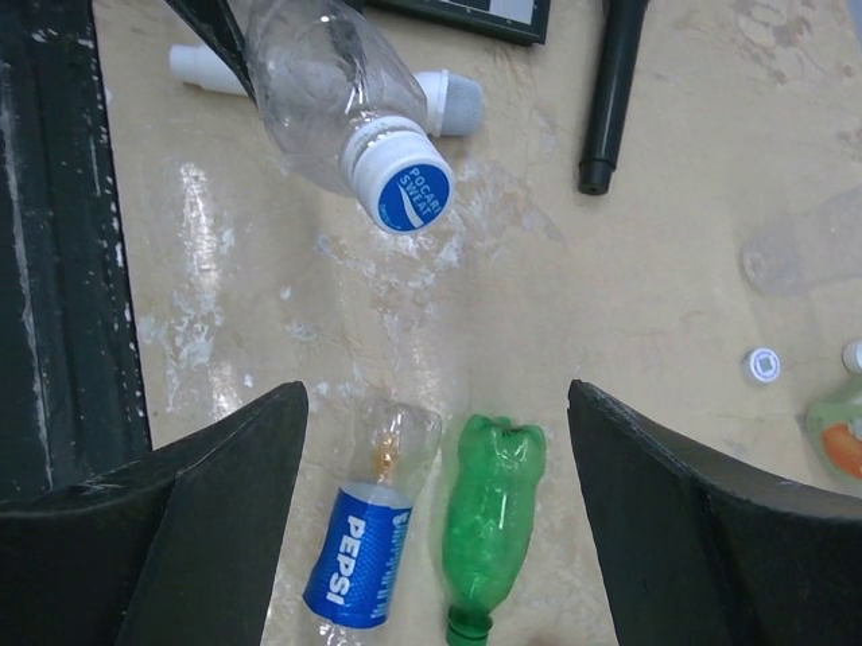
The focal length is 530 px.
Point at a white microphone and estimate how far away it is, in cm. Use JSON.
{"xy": [453, 94], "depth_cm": 39.4}
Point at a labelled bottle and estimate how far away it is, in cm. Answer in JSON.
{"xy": [352, 579], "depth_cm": 32.5}
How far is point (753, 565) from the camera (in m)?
0.06
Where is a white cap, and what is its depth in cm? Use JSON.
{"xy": [399, 178], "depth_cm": 16.2}
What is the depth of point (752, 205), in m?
0.48
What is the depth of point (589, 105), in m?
0.47
